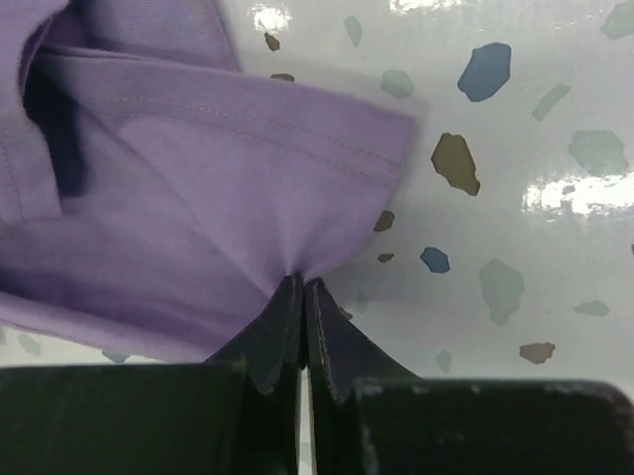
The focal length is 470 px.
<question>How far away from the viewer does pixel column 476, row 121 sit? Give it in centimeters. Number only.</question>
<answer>13.0</answer>
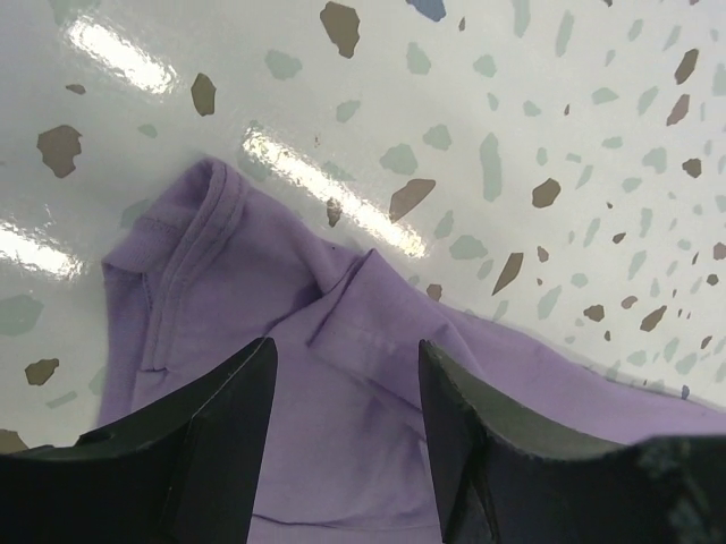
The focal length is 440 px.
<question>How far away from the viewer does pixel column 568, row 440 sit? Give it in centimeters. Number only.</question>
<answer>6.8</answer>
